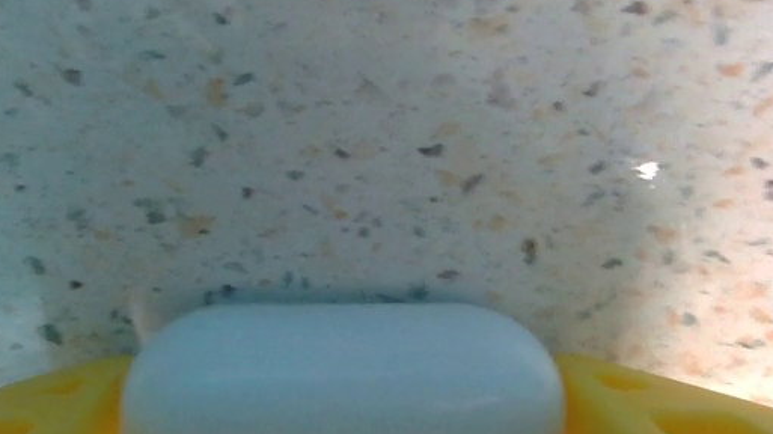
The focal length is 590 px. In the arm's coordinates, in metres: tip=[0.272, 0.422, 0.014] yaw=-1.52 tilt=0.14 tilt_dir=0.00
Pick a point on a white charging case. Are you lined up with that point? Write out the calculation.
White charging case: pixel (342, 392)
Going straight down, the gripper lands at: (337, 383)
Gap right in the picture ≈ 0.001 m
Gap up in the picture ≈ 0.013 m
Picture right, in the arm's axes = (cos(yaw), sin(yaw)) = (cos(-1.52), sin(-1.52)) = (0.051, -0.999)
Picture up, in the arm's axes = (-sin(yaw), cos(yaw)) = (0.999, 0.051)
Move = gap right × picture right + gap up × picture up = 0.001 × (0.051, -0.999) + 0.013 × (0.999, 0.051) = (0.013, 0.000) m
Target = tip + move = (0.272, 0.422) + (0.013, 0.000) = (0.285, 0.422) m
Length of the move = √(0.013² + 0.000²) = 0.013 m
Lined up (within 0.02 m)? 0.013 < 0.02, so yes
